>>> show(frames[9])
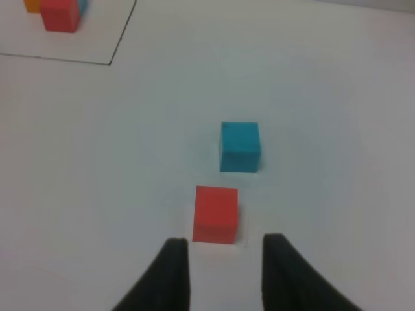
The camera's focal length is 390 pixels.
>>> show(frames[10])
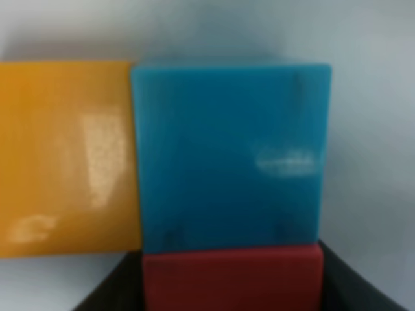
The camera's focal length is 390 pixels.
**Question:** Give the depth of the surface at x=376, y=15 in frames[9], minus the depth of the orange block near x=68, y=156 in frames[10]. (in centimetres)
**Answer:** 57.6

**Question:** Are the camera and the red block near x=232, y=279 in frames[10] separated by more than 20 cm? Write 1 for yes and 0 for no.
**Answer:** 0

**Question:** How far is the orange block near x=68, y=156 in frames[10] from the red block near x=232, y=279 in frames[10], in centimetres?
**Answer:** 4.6

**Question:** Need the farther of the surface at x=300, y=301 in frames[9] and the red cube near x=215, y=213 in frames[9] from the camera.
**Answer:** red cube near x=215, y=213 in frames[9]

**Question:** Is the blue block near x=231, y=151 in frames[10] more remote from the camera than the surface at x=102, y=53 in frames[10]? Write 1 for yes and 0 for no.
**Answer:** 0

